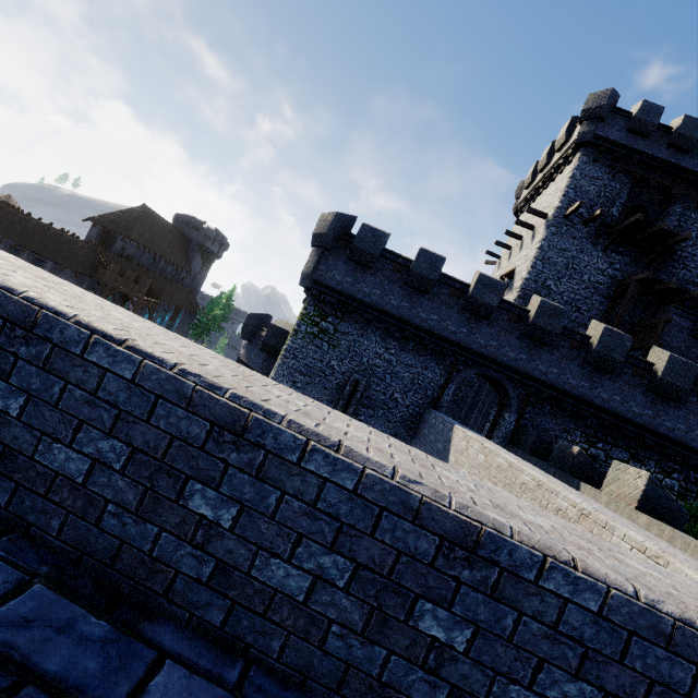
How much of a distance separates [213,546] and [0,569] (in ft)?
2.70

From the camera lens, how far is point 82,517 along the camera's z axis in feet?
5.30

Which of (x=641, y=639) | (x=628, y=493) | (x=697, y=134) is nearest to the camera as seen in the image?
(x=641, y=639)

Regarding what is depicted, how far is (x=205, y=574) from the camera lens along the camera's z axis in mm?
1563

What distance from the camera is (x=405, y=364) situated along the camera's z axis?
17.1m

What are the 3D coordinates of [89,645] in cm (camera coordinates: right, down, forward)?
(-97, 111, 131)

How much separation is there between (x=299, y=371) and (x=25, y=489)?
15.8 m

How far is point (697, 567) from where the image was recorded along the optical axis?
3.12 m

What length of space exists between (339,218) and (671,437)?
18185 mm

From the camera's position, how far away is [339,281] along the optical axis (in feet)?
56.2

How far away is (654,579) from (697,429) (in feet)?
65.2

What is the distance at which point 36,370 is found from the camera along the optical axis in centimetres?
168

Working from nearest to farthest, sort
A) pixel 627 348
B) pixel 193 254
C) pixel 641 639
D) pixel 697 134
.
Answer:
1. pixel 641 639
2. pixel 627 348
3. pixel 697 134
4. pixel 193 254

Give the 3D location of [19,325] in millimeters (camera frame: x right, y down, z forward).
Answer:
(-1605, -114, 1698)

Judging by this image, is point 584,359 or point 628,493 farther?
point 584,359

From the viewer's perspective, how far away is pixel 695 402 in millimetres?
15734

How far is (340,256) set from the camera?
56.4 ft

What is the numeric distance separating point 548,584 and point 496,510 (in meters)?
0.33

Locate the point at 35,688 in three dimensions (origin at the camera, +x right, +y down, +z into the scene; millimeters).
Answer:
(-1020, 1105, 1135)

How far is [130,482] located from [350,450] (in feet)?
3.38

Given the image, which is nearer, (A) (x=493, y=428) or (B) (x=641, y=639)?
(B) (x=641, y=639)

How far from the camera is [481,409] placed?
76.1 ft

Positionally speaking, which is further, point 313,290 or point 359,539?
point 313,290
